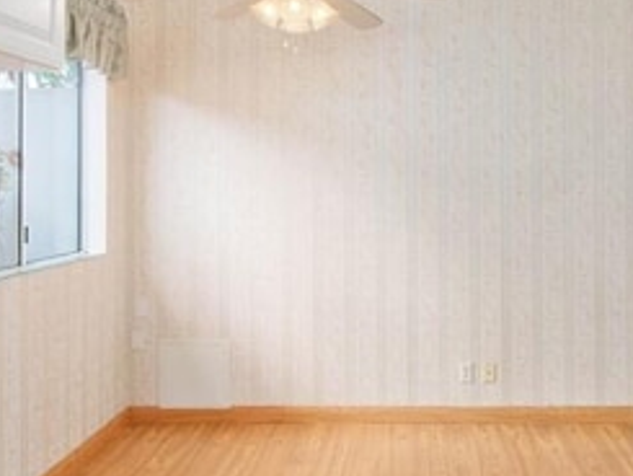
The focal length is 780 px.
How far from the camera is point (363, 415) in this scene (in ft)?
14.6

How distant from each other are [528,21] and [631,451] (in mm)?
2297

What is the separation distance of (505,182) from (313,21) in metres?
1.83

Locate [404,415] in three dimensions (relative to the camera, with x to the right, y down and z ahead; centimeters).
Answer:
(51, 96, 440)

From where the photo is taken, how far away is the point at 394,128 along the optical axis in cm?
425

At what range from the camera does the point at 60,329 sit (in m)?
3.80

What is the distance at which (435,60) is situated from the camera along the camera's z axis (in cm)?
418

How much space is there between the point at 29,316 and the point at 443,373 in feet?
6.96

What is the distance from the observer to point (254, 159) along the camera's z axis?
4.40 meters

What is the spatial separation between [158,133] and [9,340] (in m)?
1.53

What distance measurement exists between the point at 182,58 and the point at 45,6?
222 centimetres

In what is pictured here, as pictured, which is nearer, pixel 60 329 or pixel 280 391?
pixel 60 329

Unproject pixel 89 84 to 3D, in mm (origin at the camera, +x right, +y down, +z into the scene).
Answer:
(-1157, -815, 4167)

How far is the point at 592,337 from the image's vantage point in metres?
4.20

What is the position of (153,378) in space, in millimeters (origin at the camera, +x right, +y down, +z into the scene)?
(-870, 758, 4605)

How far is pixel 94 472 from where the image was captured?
3942 millimetres

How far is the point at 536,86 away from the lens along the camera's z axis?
162 inches

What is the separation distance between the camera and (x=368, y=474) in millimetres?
3730

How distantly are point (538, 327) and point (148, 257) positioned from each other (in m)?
2.21
